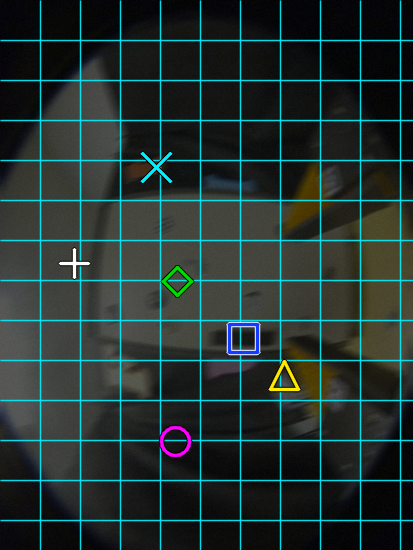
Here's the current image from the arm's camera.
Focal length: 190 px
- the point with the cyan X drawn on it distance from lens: 93.0 cm
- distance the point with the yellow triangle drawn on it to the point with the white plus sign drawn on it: 250.8 cm
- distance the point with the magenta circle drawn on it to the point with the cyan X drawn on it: 148.2 cm
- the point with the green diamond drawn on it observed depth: 38.4 cm
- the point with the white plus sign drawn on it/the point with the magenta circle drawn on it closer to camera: the point with the magenta circle drawn on it
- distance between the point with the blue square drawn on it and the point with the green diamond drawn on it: 19.4 cm
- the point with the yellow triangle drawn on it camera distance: 59.3 cm
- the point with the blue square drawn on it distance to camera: 35.8 cm
